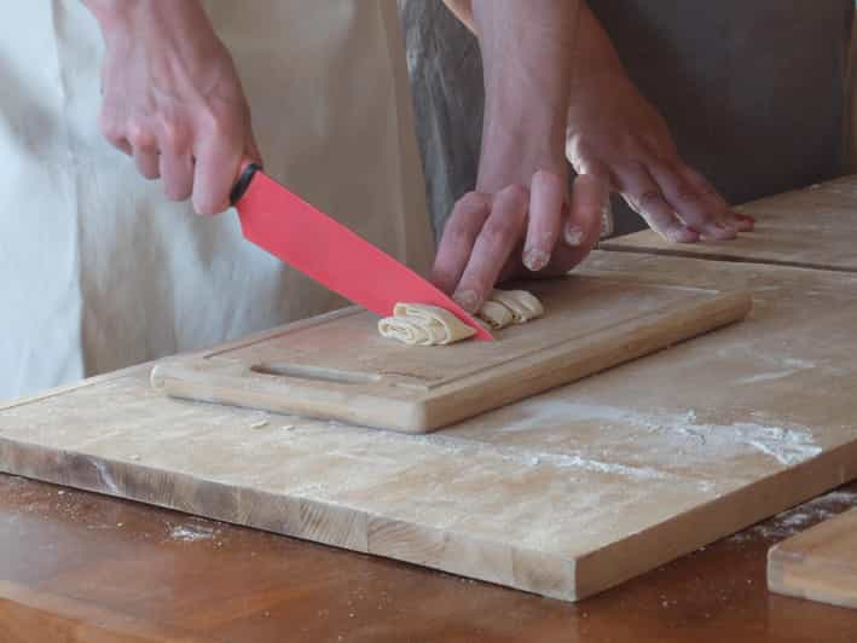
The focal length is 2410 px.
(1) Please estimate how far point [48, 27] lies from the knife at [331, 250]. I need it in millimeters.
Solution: about 283 millimeters
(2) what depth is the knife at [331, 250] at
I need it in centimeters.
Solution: about 146.1 centimeters
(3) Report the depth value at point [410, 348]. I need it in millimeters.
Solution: about 1434 millimeters
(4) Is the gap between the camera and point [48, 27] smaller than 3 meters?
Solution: yes
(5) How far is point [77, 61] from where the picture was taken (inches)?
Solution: about 63.4 inches
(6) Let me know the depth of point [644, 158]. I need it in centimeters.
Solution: about 192.1 centimeters
